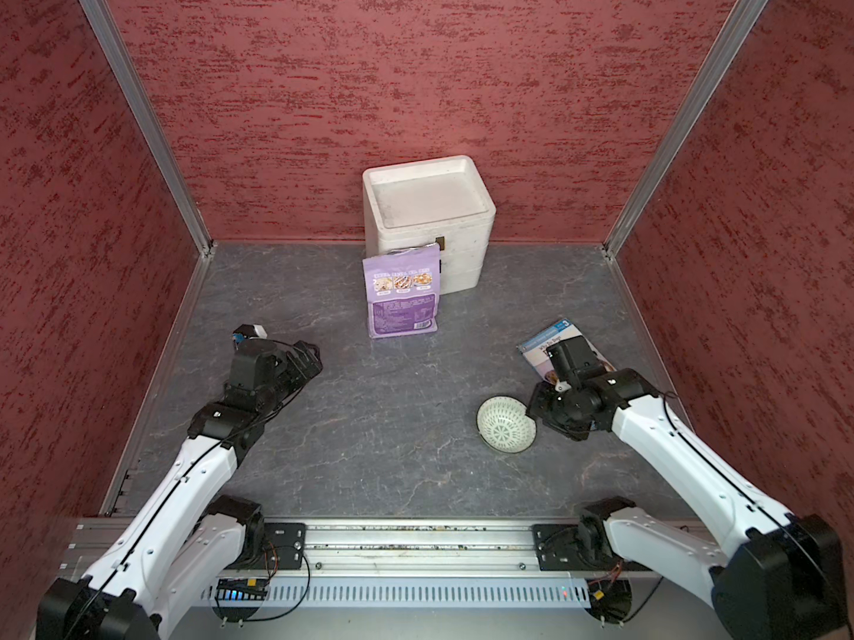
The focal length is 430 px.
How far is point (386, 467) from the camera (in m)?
0.845
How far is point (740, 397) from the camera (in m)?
0.816
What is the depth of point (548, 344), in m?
1.010
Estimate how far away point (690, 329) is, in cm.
95.6
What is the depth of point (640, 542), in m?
0.583
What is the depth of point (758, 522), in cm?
41.8
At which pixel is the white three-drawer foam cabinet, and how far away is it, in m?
(450, 204), 0.989 m
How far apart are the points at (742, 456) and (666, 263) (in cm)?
44.3
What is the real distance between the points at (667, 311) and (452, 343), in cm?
52.6
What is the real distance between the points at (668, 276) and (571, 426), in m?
0.563
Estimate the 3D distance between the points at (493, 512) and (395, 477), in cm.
19.2
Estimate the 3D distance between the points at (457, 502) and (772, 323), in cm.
64.8
